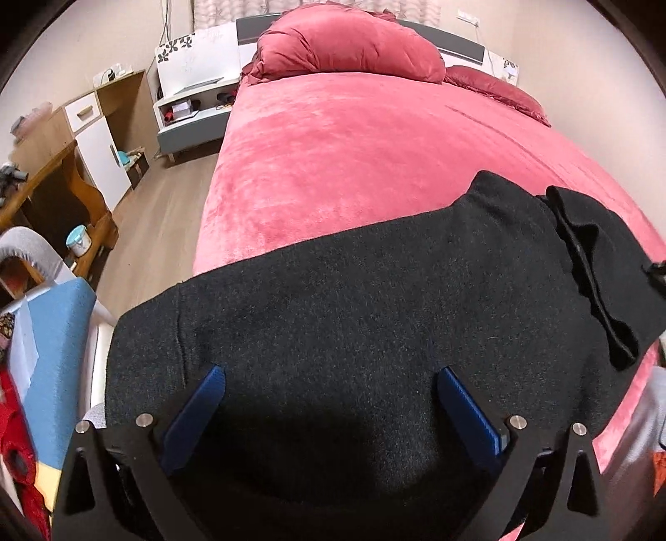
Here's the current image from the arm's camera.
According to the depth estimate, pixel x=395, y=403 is 104 millimetres from the camera.
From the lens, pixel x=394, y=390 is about 107 millimetres away.
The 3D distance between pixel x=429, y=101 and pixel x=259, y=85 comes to 558 millimetres.
